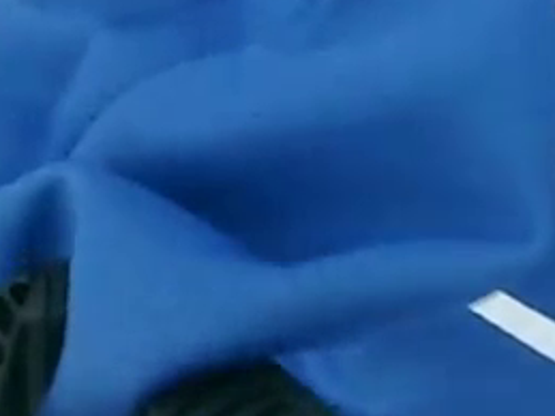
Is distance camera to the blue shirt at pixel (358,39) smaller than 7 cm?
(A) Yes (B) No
(B) No
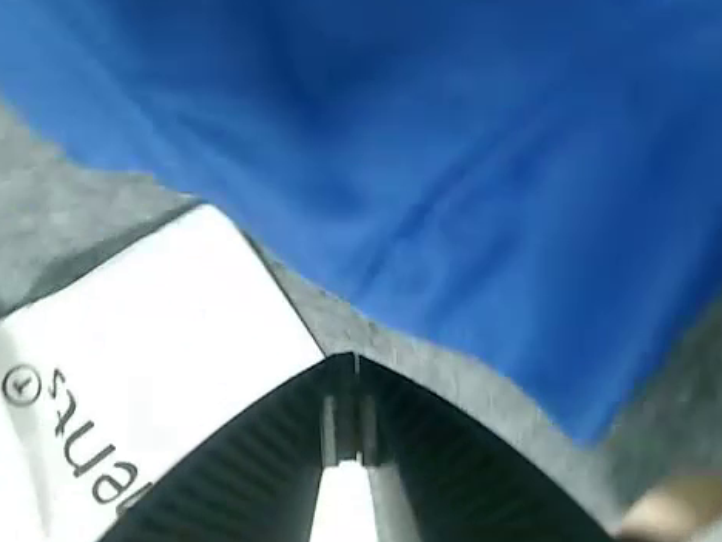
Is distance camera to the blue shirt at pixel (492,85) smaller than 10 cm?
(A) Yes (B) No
(B) No
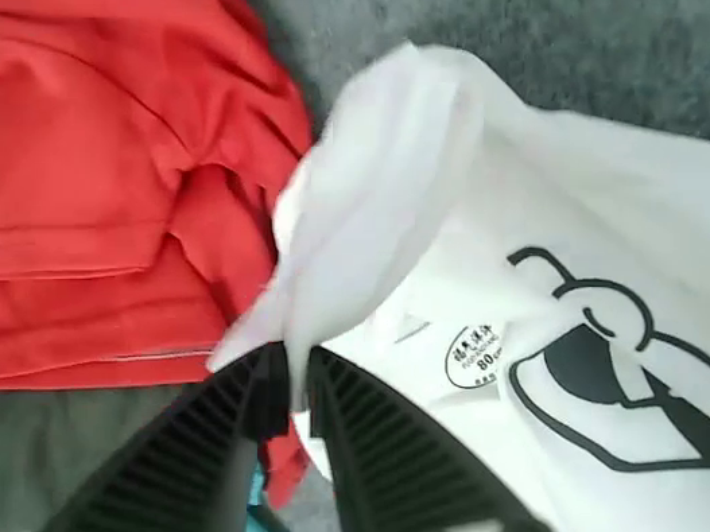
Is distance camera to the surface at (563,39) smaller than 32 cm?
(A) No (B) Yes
(B) Yes
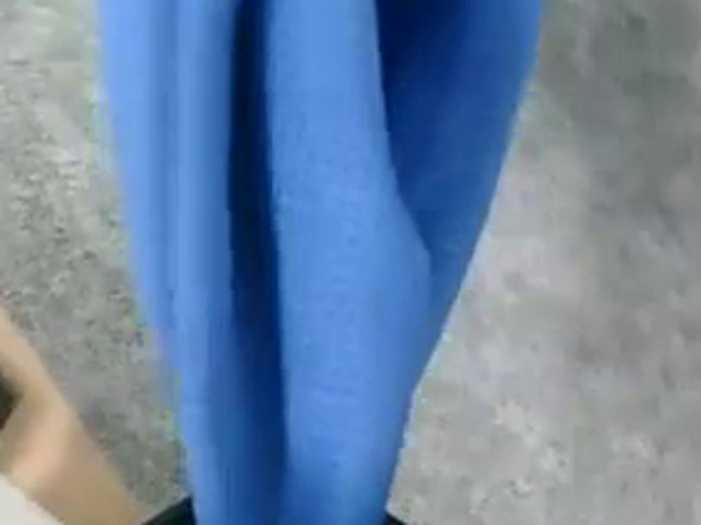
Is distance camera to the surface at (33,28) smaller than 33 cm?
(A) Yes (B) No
(A) Yes
